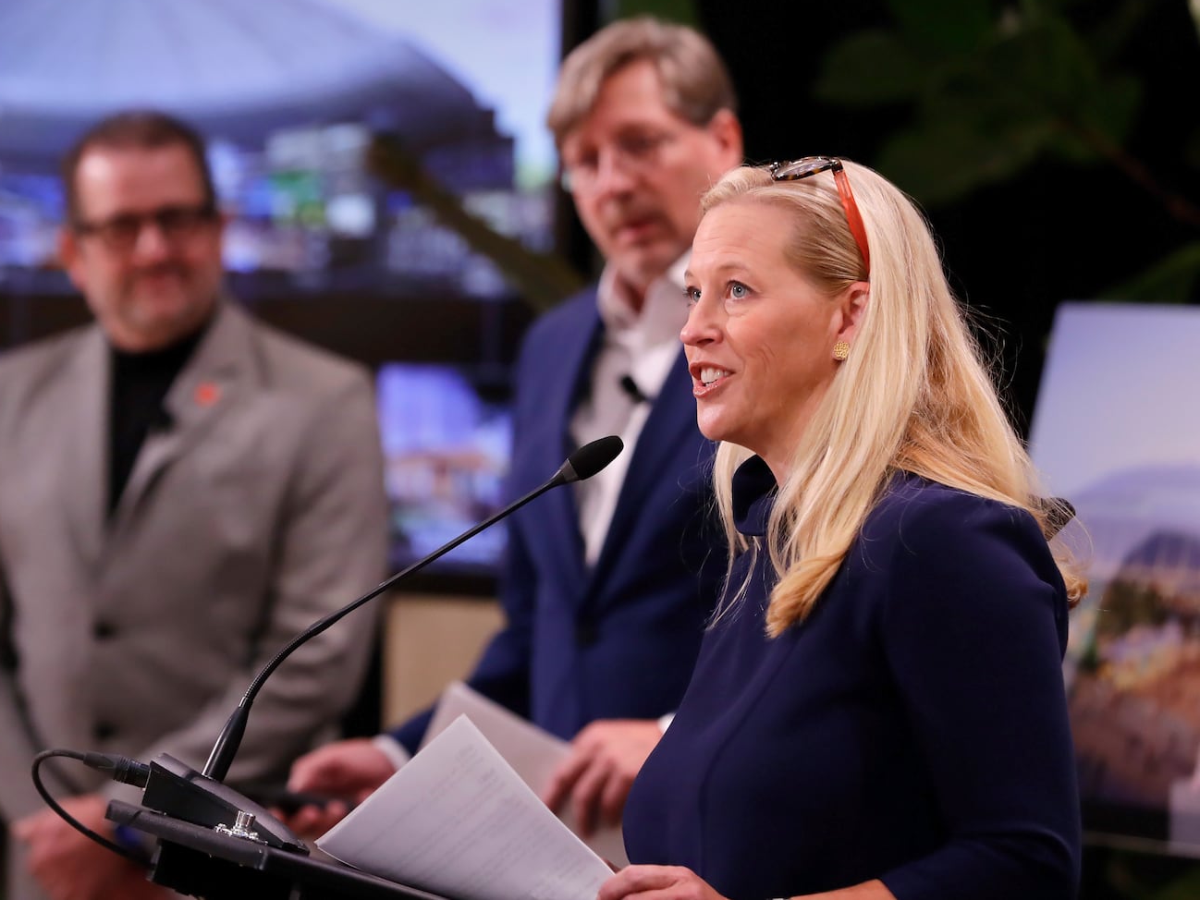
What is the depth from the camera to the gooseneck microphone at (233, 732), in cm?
471.1
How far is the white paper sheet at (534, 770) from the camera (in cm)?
498.5
